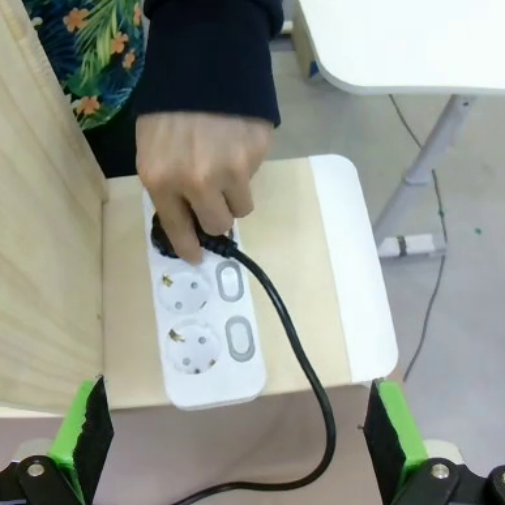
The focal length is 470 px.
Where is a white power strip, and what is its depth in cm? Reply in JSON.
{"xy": [208, 328], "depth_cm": 32.0}
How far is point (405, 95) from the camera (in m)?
1.617
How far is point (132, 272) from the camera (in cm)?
37.8
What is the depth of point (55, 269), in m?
0.268
